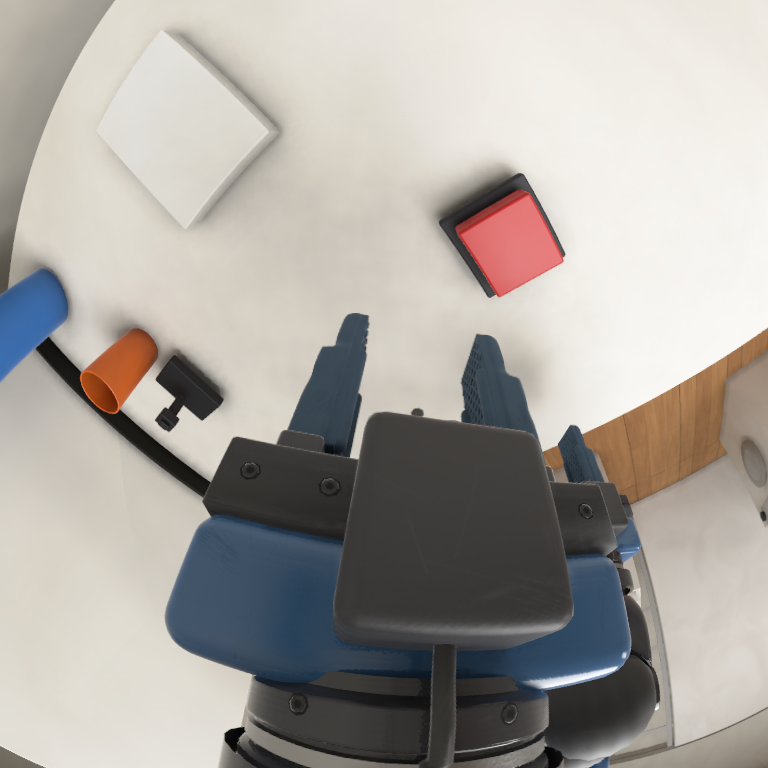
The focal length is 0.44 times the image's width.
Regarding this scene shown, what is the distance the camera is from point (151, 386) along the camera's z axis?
1.265 feet

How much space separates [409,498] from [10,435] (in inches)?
22.09

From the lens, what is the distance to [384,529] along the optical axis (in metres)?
0.04

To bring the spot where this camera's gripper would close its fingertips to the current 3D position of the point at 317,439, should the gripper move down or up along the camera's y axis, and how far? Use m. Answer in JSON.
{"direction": "down", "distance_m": 0.031}

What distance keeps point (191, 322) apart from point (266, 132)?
0.21m

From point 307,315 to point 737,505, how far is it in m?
3.04

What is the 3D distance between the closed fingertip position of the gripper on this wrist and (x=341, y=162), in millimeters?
166

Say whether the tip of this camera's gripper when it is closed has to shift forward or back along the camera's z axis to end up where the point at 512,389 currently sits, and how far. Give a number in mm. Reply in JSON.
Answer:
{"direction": "back", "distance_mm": 39}

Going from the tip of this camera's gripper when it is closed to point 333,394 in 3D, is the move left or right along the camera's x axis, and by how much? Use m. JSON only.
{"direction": "left", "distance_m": 0.031}

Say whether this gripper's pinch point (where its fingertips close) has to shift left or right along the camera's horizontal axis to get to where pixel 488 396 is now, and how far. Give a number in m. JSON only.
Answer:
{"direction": "right", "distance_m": 0.021}

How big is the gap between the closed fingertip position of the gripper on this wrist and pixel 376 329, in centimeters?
15.4

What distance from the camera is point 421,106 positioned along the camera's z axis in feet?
0.60

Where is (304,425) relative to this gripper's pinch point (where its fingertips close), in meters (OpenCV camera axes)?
(-0.038, 0.028, -0.064)

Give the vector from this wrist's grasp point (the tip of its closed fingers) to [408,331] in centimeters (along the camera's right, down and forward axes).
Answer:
(0.6, -3.1, 14.7)

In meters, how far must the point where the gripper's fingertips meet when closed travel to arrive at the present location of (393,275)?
0.14

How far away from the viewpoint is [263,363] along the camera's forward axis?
1.124 feet

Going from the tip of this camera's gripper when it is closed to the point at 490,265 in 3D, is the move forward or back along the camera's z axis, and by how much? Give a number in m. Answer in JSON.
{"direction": "forward", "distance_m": 0.055}

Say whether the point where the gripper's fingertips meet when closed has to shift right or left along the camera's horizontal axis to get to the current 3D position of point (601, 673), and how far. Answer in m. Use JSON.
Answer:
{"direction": "right", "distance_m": 0.027}

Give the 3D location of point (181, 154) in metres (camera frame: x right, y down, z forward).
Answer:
(-0.156, -0.177, 0.188)

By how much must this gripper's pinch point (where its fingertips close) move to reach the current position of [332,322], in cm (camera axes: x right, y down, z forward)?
(-6.3, -4.0, 14.8)
